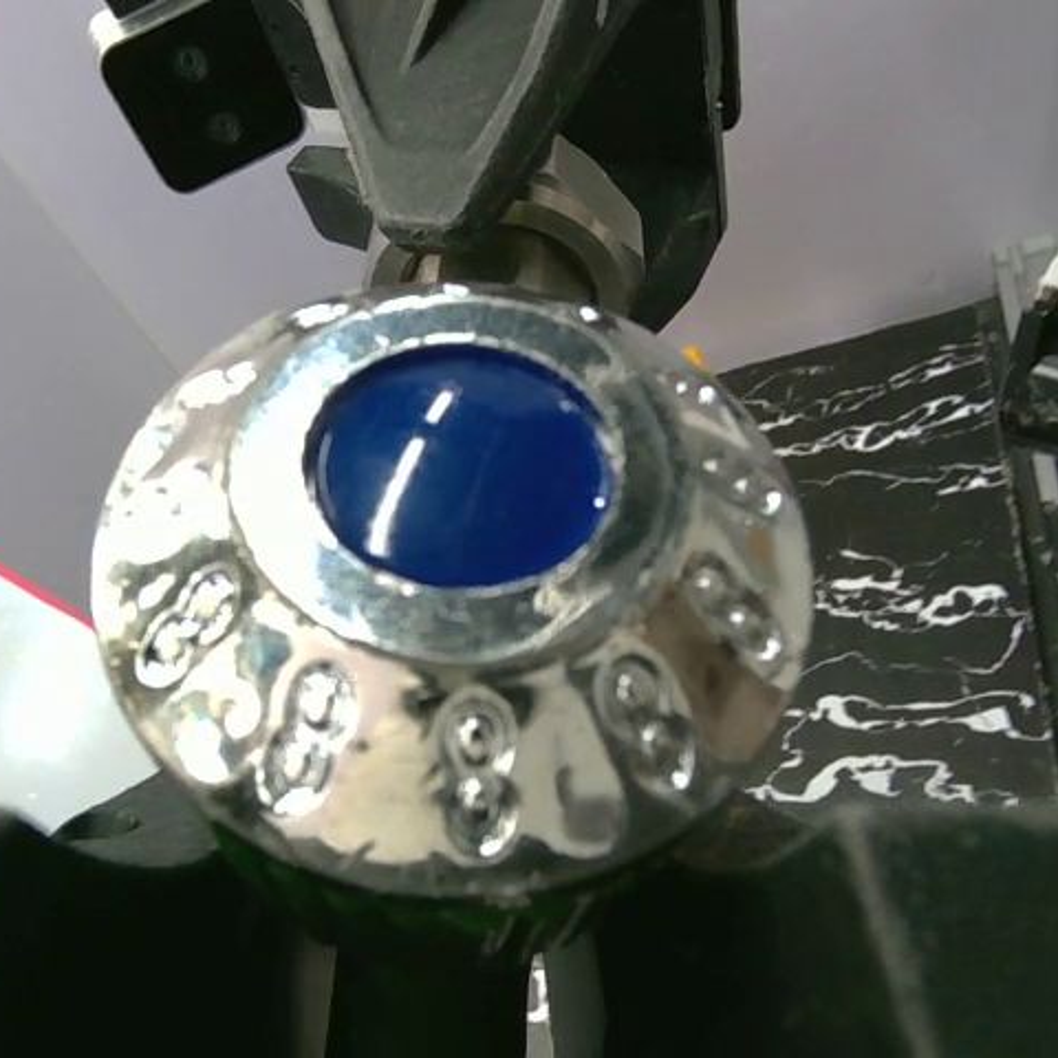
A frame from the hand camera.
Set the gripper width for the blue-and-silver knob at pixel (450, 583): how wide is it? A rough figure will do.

3 cm

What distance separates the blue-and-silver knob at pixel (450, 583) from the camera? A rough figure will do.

4 cm

